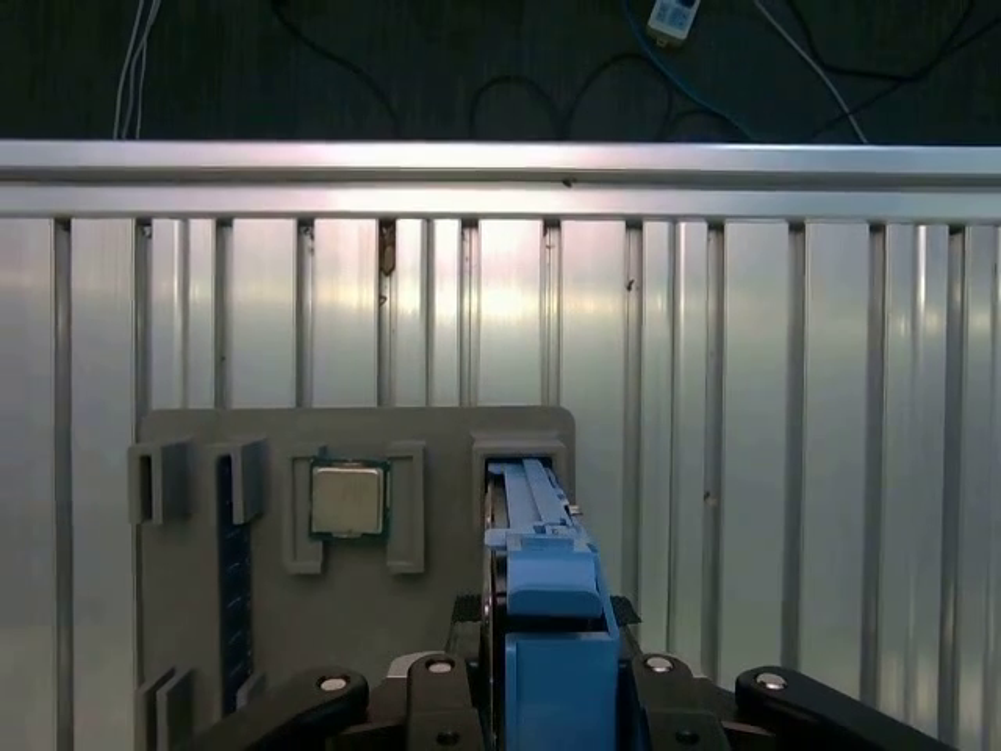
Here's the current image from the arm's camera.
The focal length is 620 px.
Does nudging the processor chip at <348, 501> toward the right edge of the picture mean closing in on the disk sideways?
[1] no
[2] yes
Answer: 2
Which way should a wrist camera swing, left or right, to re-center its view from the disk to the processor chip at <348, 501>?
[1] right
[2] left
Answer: 2
